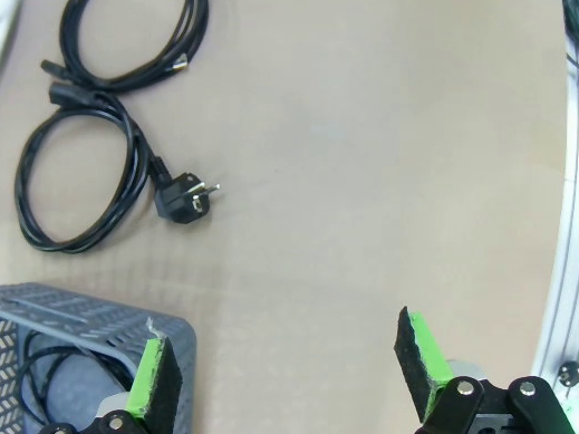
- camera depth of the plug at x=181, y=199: 11.9 inches.
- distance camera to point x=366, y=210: 12.5 inches.
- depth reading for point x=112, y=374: 12.4 inches.
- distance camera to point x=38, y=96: 13.9 inches.
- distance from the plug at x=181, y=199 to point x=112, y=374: 6.6 inches.
